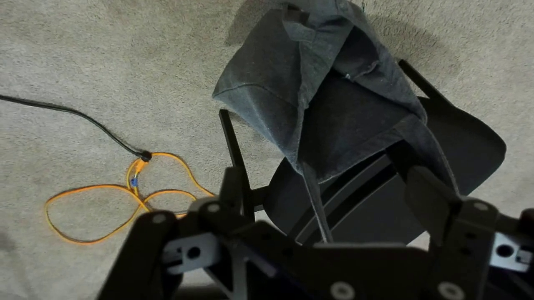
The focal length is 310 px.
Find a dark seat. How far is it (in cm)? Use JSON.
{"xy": [369, 217], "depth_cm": 69.0}
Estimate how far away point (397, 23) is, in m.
0.90
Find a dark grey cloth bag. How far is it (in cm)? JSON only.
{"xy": [312, 83], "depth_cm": 41.1}
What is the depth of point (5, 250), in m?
1.28
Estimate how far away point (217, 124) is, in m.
1.04
